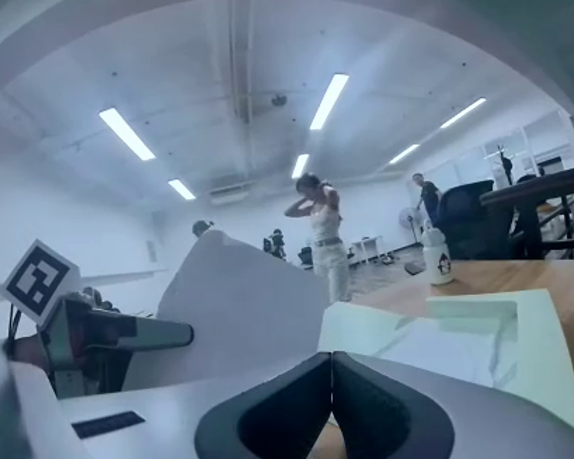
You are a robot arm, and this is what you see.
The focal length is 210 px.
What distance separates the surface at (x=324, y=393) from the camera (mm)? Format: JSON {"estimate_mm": 86}
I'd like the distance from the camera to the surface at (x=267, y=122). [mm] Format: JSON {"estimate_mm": 3757}
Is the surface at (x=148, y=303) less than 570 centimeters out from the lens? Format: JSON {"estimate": true}
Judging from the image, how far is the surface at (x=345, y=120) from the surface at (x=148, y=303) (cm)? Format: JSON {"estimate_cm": 575.0}
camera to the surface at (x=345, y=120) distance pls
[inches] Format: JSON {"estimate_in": 157.4}
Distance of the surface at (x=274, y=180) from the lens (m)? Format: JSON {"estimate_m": 5.457}
